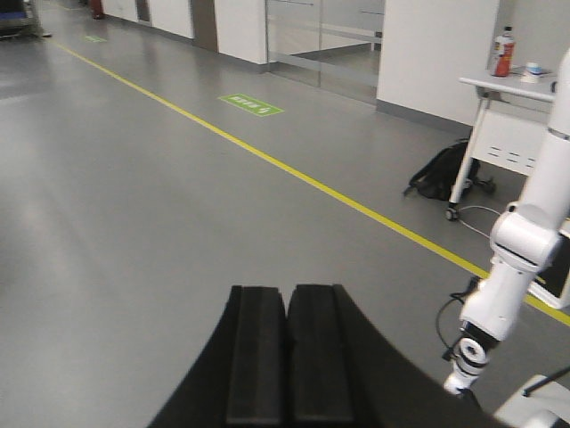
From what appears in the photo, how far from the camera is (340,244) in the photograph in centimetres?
210.7

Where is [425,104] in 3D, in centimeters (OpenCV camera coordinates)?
(112.4, -75.1, 354.1)

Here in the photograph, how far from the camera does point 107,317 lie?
1.66m

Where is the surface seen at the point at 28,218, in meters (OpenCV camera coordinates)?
(-1.328, 0.102, 2.290)

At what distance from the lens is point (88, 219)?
227.8 centimetres

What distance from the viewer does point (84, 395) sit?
136.7cm

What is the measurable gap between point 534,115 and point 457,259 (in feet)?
2.44

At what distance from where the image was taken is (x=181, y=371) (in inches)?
57.01

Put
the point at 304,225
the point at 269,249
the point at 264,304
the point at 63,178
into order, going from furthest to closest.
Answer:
the point at 63,178
the point at 304,225
the point at 269,249
the point at 264,304

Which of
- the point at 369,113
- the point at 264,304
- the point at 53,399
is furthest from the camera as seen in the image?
the point at 369,113

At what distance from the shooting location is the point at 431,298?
1788mm

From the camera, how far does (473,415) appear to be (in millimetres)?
70

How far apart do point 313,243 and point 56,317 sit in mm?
1117

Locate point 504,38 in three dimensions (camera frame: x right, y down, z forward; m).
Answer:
(0.963, -0.701, 1.948)

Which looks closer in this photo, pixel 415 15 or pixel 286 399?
pixel 286 399

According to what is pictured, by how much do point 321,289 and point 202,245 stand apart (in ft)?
6.62

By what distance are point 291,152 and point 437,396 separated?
3065 millimetres

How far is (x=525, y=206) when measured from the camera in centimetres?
76.0

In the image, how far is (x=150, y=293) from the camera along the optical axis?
1.78m

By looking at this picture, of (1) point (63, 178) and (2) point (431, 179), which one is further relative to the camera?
(1) point (63, 178)

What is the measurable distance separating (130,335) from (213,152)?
1731 millimetres

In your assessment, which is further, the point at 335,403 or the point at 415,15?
the point at 415,15

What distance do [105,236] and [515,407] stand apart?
5.950 ft
